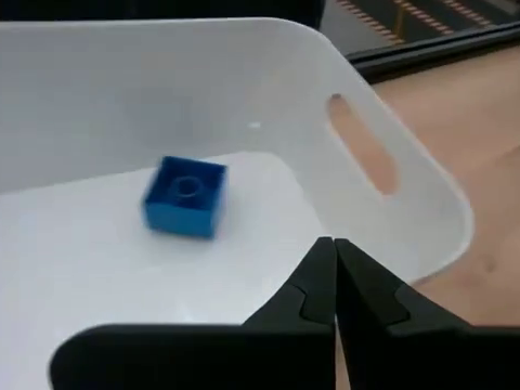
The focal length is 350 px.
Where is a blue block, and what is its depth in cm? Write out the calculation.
Location: (182, 202)
Opposite edges: (178, 233), (189, 160)
Span in the image = sqrt((189 - 178)^2 + (233 - 160)^2) = 74 px
Physical span ≈ 3.8 cm
Depth = focal length * physical span / span in the image = 350 * 3.8 / 74 = 18.0 cm
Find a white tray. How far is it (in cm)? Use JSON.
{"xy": [86, 98], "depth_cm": 17.2}
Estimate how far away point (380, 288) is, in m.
0.07
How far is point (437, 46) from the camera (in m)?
0.34
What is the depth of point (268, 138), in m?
0.23
